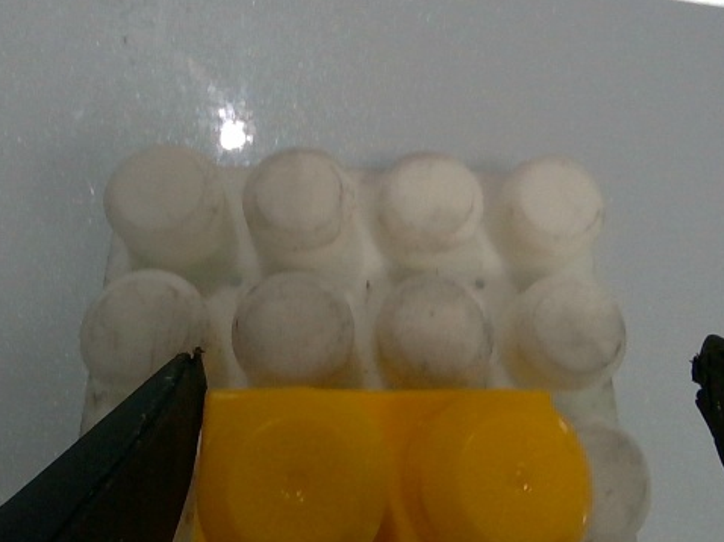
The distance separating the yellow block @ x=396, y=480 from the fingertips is 2.3 centimeters.
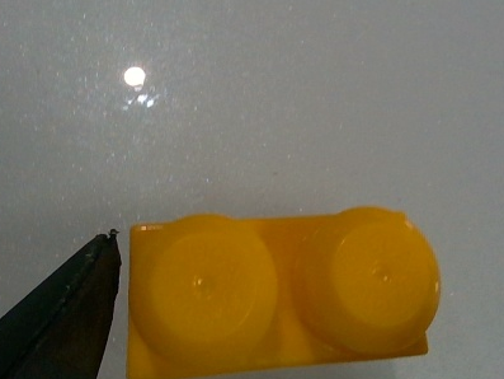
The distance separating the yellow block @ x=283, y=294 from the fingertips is 1.4 centimeters.
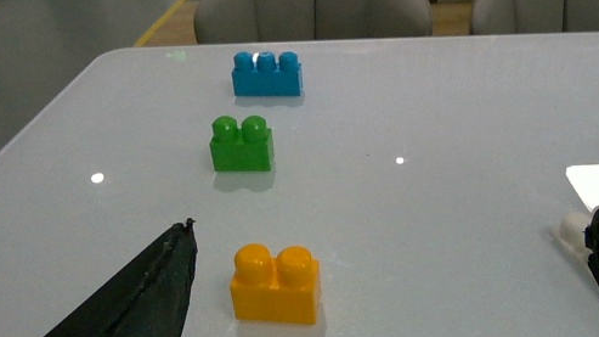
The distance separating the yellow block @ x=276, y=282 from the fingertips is 28.1 centimeters.
